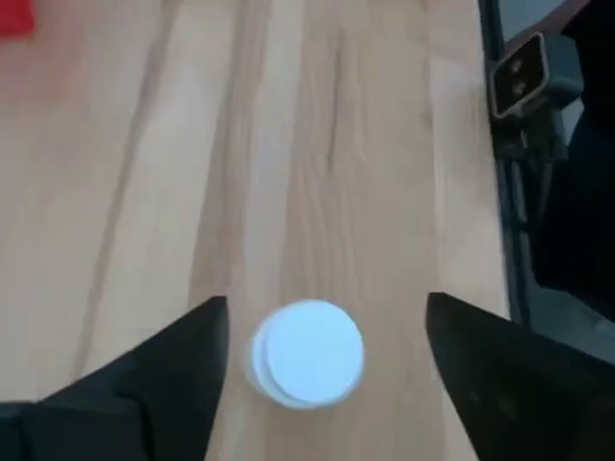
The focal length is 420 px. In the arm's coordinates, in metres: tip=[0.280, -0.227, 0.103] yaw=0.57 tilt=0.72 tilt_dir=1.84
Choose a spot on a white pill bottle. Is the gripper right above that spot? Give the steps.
White pill bottle: pixel (309, 355)
Going straight down, the gripper lands at: (280, 328)
Gap right in the picture ≈ 0.012 m
Gap up in the picture ≈ -0.010 m
Picture right, in the arm's axes = (cos(yaw), sin(yaw)) = (cos(0.57), sin(0.57)) = (0.842, 0.540)
Picture up, in the arm's axes = (-sin(yaw), cos(yaw)) = (-0.540, 0.842)
Move = gap right × picture right + gap up × picture up = 0.012 × (0.842, 0.540) + (-0.010) × (-0.540, 0.842) = (0.016, -0.002) m
Target = tip + move = (0.280, -0.227) + (0.016, -0.002) = (0.296, -0.229) m
Distance to move = √(0.016² + (-0.002)²) = 0.016 m
Lined up (within 0.02 m)? 0.016 < 0.02, so yes
